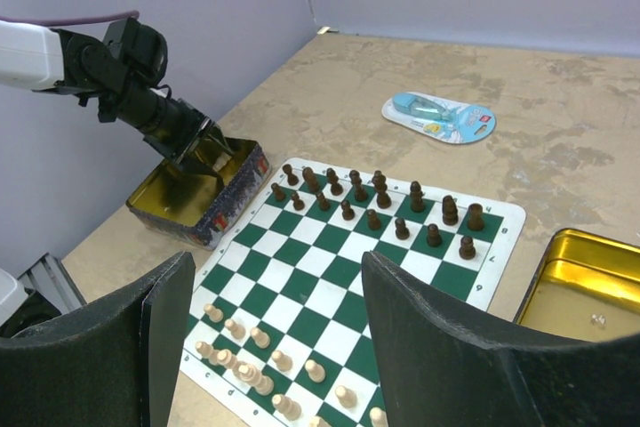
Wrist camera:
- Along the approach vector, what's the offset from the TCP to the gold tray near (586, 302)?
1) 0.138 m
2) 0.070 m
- 2
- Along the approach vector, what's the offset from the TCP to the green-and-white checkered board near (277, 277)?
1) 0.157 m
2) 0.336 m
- 1
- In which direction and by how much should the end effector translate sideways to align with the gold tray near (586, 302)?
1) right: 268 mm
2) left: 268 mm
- 1
